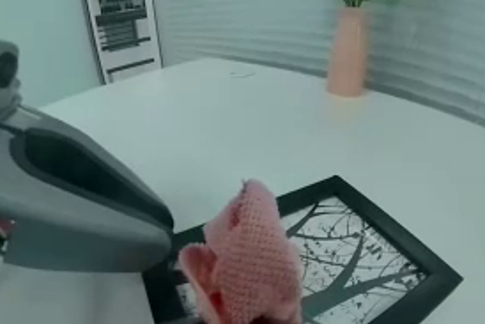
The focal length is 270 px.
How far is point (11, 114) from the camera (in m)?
0.12
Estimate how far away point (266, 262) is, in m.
0.10
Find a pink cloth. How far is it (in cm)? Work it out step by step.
Position in the image: (248, 261)
Edges: (196, 307), (301, 281)
Span in the image = √((301 - 196)² + (307 - 281)²) = 108 px
Actual span ≈ 4.3 cm
Depth = focal length · actual span / span in the image = 270 · 4.3 / 108 = 10.8 cm
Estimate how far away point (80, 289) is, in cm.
14.7
